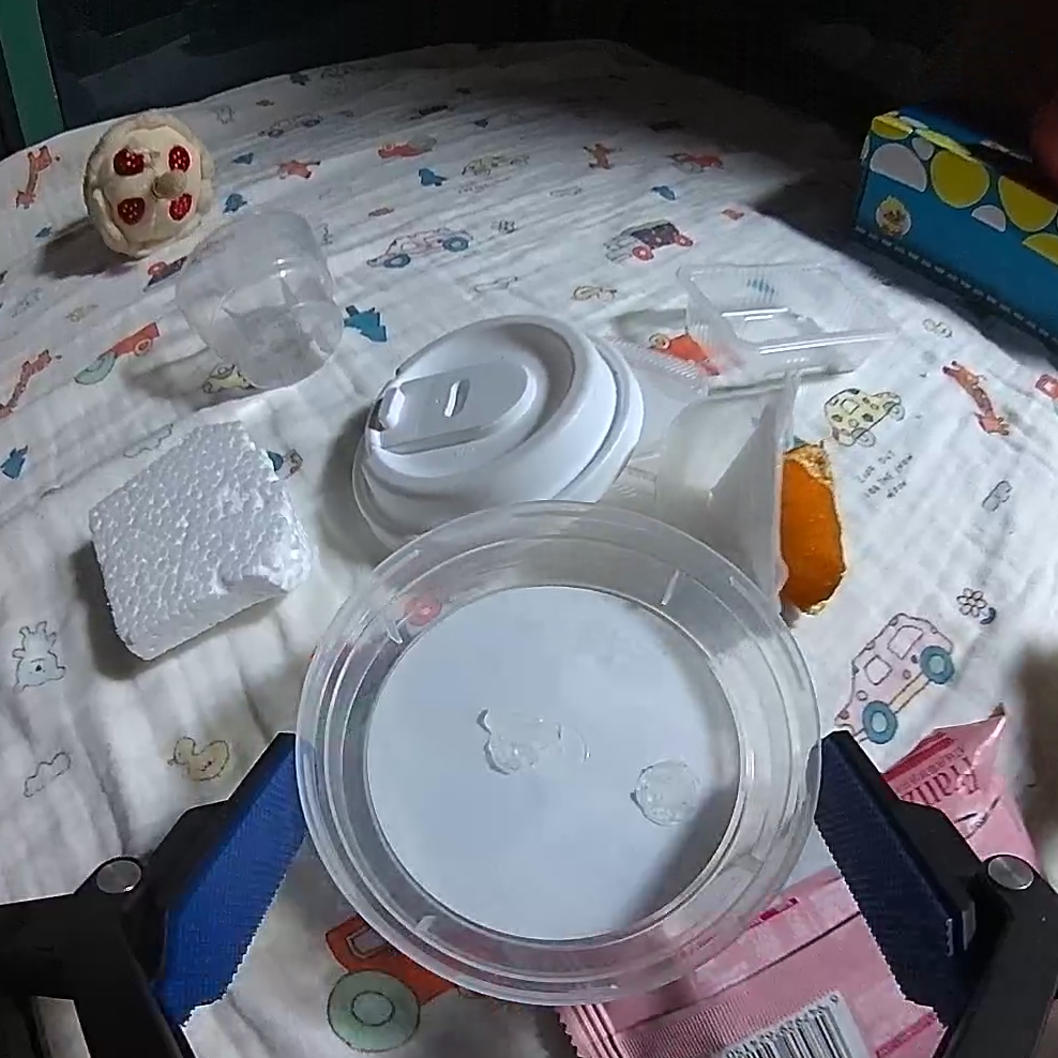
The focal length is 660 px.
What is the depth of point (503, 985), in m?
0.100
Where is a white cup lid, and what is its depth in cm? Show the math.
Position in the image: (515, 409)
Edges: (358, 450), (638, 387)
Apparent span = sqrt((638 - 358)^2 + (450 - 387)^2) = 287 px
Actual span: about 8.6 cm
Distance from the camera = focal length * actual span / apparent span = 660 * 8.6 / 287 = 19.8 cm
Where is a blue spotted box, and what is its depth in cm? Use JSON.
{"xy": [1027, 274], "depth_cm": 27.7}
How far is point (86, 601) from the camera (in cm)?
17.7
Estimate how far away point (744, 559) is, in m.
0.155
